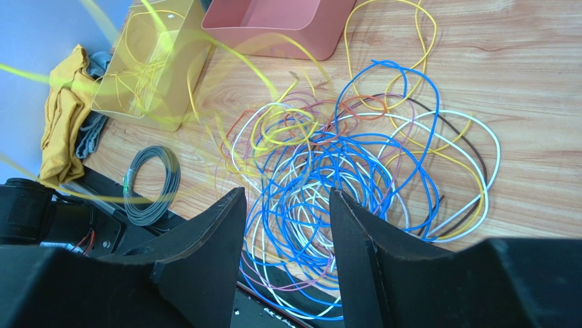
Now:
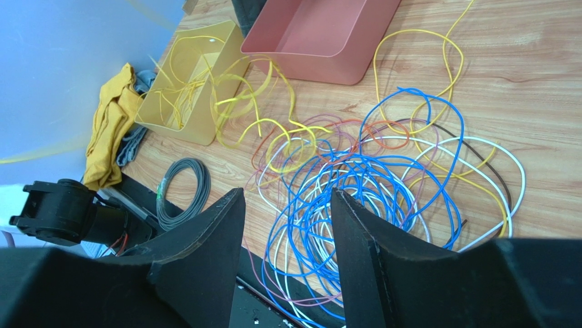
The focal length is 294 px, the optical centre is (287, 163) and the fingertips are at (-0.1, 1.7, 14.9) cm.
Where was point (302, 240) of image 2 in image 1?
[279, 226]
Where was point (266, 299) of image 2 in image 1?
[245, 287]
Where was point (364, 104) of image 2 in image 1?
[336, 80]
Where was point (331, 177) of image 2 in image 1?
[306, 159]
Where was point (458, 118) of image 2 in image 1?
[433, 91]
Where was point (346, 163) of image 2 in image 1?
[320, 144]
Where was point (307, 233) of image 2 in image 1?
[283, 219]
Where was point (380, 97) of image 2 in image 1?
[353, 72]
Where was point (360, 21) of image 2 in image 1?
out of view
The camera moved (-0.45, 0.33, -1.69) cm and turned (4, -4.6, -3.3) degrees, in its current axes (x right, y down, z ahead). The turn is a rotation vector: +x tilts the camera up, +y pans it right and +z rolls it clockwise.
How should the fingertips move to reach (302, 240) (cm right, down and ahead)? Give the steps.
Same point in image 1: (279, 226)
Lens distortion: small
With the camera's turn undone = (279, 226) rotated by (-4, 4.6, 3.3) degrees = (298, 248)
Disparity in y = 248 - 240 = 8 px, too small to triangulate
Depth by eye ≈ 29.5 cm
Right of the camera = (x - centre x) × depth / focal length = (302 - 287) × 29.5 / 294 = 1.5 cm
Down from the camera = (y - centre y) × depth / focal length = (240 - 163) × 29.5 / 294 = 7.7 cm
From the fingertips = (right, down, depth) - fingertips = (1.5, 7.7, 29.5) - (-0.1, 1.7, 14.9) = (1.6, 6.0, 14.6) cm
Would closing now pinch that exact spot? no
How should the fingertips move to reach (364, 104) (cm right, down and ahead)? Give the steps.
Same point in image 1: (336, 80)
Lens distortion: small
With the camera's turn undone = (336, 80) rotated by (-4, 4.6, 3.3) degrees = (364, 104)
Disparity in x = 364 - 364 = 0 px, too small to triangulate
Depth by eye ≈ 34.4 cm
Right of the camera = (x - centre x) × depth / focal length = (364 - 287) × 34.4 / 294 = 9.0 cm
Down from the camera = (y - centre y) × depth / focal length = (104 - 163) × 34.4 / 294 = -6.9 cm
From the fingertips = (right, down, depth) - fingertips = (9.0, -6.9, 34.4) - (-0.1, 1.7, 14.9) = (9.1, -8.6, 19.5) cm
Would closing now pinch that exact spot? no
